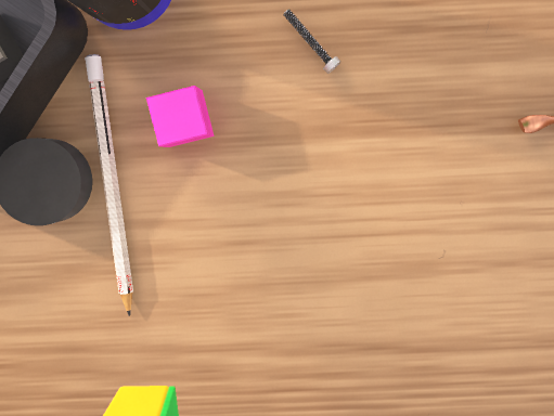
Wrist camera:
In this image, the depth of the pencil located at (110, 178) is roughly 31.5 centimetres.
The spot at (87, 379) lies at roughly 33.3 centimetres from the camera.
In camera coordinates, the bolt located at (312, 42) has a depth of 30.6 centimetres.
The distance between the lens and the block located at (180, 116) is 29.3 centimetres.
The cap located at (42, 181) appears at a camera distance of 30.6 centimetres.
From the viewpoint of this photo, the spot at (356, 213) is 31.9 centimetres away.
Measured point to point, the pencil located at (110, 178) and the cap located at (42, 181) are 3.3 centimetres apart.
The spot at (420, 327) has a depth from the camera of 32.3 centimetres.
